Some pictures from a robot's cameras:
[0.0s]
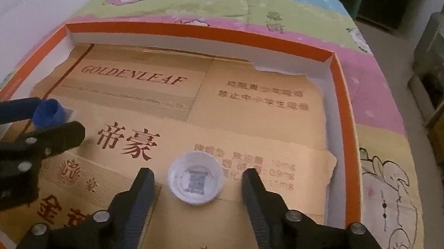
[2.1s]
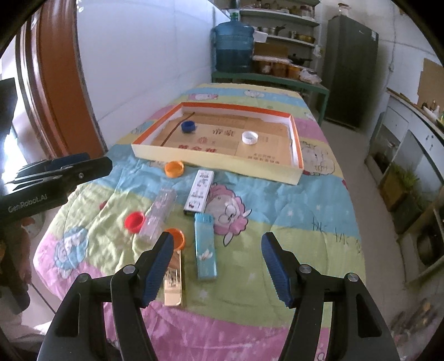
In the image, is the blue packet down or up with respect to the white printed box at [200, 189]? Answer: down
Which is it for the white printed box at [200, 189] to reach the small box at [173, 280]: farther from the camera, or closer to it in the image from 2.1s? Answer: closer
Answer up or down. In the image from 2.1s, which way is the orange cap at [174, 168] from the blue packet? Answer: up
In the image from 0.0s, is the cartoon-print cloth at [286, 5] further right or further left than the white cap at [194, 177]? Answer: right
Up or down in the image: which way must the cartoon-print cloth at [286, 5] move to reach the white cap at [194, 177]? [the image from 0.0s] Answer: down
